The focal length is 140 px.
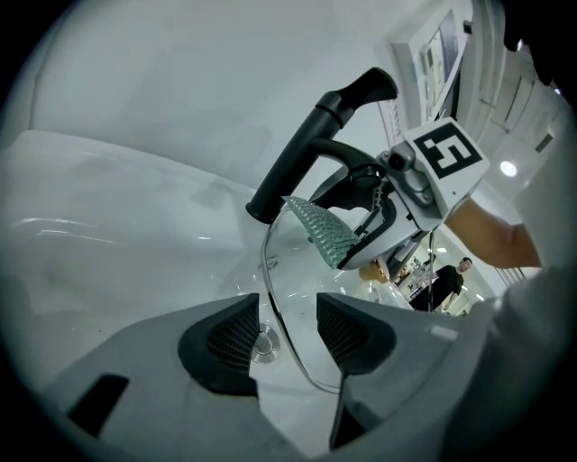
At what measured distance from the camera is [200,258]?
9.3 cm

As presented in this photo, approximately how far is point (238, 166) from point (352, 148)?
18.6 centimetres

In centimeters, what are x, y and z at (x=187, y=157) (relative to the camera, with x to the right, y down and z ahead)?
(-15.0, -10.5, 16.1)

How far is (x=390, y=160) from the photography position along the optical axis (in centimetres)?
11.8

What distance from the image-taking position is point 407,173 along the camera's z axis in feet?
0.367

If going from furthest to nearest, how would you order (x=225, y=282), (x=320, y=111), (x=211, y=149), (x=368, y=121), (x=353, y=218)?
(x=353, y=218) > (x=368, y=121) > (x=211, y=149) > (x=320, y=111) > (x=225, y=282)

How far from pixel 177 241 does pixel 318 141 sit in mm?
155

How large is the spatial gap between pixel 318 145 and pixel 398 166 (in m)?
0.089

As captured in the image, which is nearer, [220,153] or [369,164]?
[369,164]

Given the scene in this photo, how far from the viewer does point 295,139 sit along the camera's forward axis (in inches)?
5.42

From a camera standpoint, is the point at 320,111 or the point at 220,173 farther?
the point at 220,173

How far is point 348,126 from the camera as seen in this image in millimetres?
269

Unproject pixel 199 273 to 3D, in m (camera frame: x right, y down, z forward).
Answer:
(-0.064, 0.033, 0.086)

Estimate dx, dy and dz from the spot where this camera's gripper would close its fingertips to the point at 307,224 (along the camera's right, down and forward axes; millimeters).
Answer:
(10, -57, 17)

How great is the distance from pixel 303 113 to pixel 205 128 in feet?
0.557

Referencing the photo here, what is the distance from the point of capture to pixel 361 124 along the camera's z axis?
0.278 m

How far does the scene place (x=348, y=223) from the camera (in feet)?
1.812

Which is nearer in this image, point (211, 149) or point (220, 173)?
point (211, 149)

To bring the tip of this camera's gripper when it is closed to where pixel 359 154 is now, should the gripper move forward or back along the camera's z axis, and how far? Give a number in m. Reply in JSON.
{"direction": "back", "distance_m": 0.019}

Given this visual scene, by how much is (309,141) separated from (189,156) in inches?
6.79

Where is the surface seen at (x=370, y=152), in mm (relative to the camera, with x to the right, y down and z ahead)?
(259, -240, 363)

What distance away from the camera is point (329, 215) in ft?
0.524

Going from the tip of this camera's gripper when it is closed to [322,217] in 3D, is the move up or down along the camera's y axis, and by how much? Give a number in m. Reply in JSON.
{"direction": "up", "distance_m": 0.064}

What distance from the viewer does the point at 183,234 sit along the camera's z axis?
9.3cm

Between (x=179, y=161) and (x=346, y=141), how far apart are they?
35.8 cm

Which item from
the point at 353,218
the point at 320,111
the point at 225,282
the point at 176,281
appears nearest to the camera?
the point at 176,281

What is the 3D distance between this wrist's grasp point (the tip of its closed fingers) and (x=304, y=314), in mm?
163
